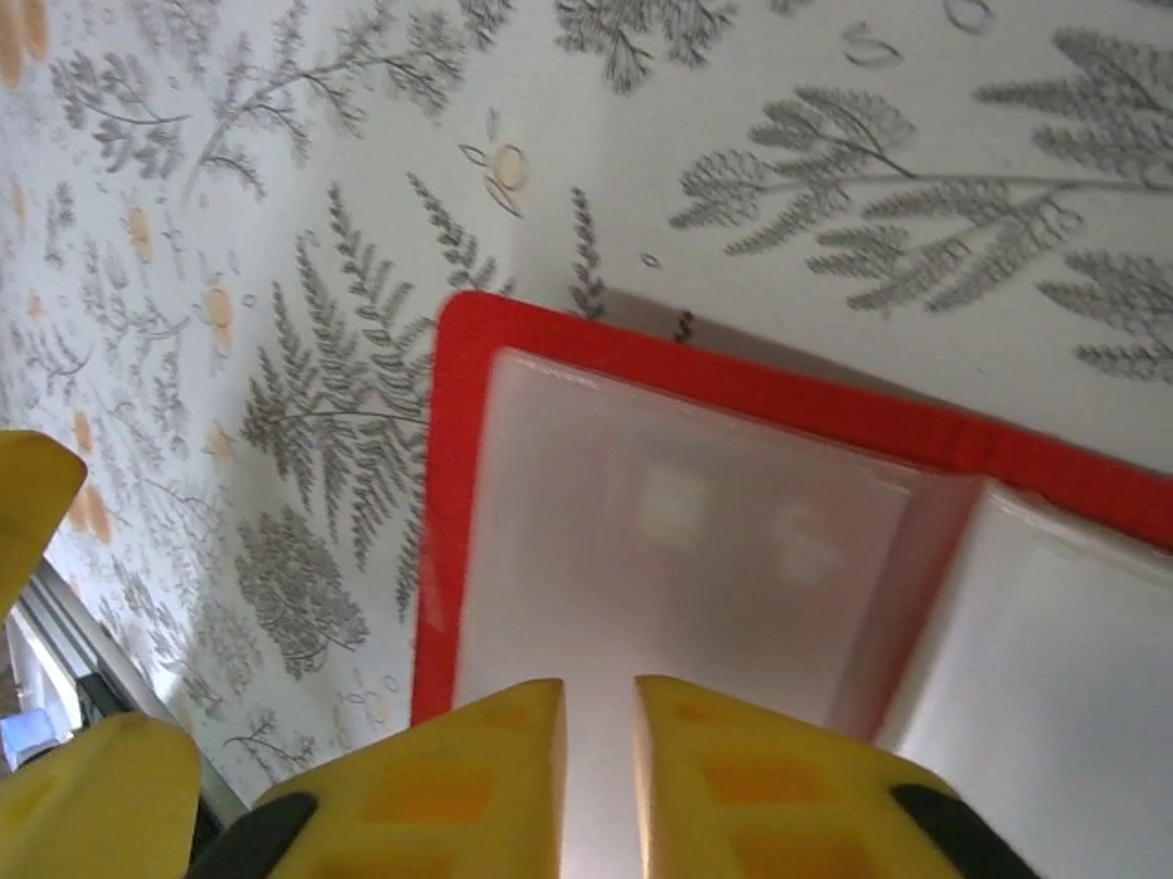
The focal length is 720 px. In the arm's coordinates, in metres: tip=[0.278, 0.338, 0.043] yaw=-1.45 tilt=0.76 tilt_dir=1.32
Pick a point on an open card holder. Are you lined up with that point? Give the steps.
Open card holder: pixel (734, 531)
Going straight down, the gripper lands at: (663, 670)
Gap right in the picture ≈ 0.011 m
Gap up in the picture ≈ 0.023 m
Picture right, in the arm's axes = (cos(yaw), sin(yaw)) = (cos(-1.45), sin(-1.45)) = (0.121, -0.993)
Picture up, in the arm's axes = (-sin(yaw), cos(yaw)) = (0.993, 0.121)
Move = gap right * picture right + gap up * picture up = 0.011 * (0.121, -0.993) + 0.023 * (0.993, 0.121) = (0.024, -0.008) m
New position = tip + move = (0.278, 0.338) + (0.024, -0.008) = (0.302, 0.330) m
Distance to move = sqrt(0.024^2 + (-0.008)^2) = 0.025 m
Lined up (within 0.02 m)? 0.025 >= 0.02, so no
